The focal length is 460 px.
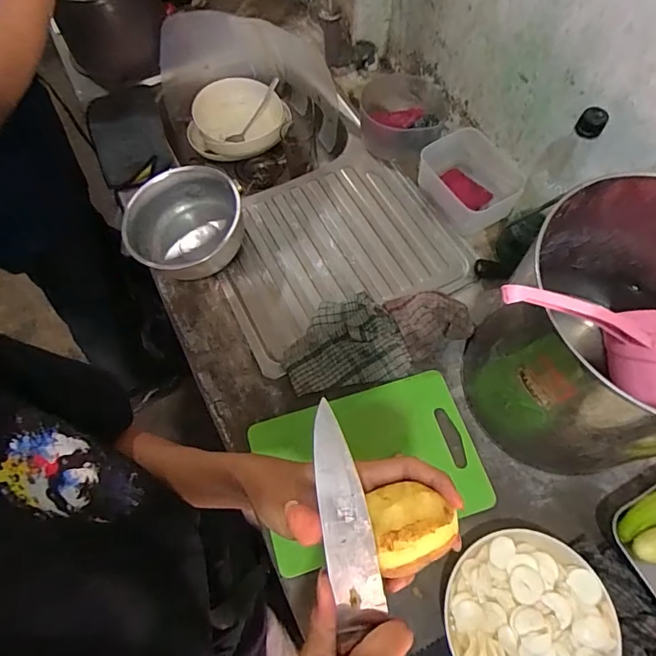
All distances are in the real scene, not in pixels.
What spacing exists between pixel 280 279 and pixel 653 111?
1.755 ft

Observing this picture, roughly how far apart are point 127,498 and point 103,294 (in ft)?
2.78

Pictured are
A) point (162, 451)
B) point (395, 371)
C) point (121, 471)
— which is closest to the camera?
point (121, 471)

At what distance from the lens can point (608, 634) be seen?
51.3 cm

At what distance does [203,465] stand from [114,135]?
0.75 metres

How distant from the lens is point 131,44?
0.88 m

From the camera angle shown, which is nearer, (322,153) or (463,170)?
(463,170)

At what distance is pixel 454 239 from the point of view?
0.79 m

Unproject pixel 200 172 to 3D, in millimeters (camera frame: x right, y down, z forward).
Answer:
(-206, -252, 740)

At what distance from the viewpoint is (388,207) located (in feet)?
2.73

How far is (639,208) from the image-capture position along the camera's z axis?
1.698 ft

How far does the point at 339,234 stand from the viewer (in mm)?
800

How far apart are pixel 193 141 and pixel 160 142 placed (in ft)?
0.35

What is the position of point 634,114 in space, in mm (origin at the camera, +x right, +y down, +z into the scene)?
(368, -256, 549)

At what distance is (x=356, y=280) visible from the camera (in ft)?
2.46

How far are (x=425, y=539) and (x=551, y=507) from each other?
411 mm

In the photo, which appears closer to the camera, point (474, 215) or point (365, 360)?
point (365, 360)

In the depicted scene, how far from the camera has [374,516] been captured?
29.2cm

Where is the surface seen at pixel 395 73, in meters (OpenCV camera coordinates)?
(0.133, -0.504, 0.906)

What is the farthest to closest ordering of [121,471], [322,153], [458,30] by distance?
1. [322,153]
2. [458,30]
3. [121,471]

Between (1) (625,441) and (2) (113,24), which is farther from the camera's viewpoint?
(2) (113,24)

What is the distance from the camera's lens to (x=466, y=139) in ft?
2.59

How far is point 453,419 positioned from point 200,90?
821 mm
